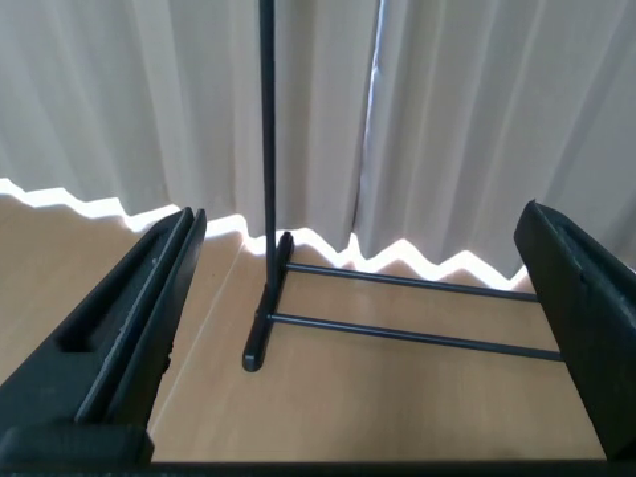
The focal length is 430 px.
**Question:** Judge whether the spot at pixel <210, 308> lies more than 51in away from the camera.
A. Yes B. No
**Answer:** B

**Question:** Which is closest to the camera between the spot at pixel <11, 179> and the spot at pixel <102, 142>?
A. the spot at pixel <11, 179> B. the spot at pixel <102, 142>
**Answer:** B

**Question:** Quick one: depth of the spot at pixel <557, 162>?
A. 33in B. 11in C. 19in
**Answer:** A

**Question:** Distance of the spot at pixel <216, 261> from the lens?
A. 22in B. 87in C. 43in
**Answer:** C

**Question:** How distant is the spot at pixel <557, 162> from the spot at pixel <191, 90>?
A. 60in B. 243in C. 121in D. 30in
**Answer:** D

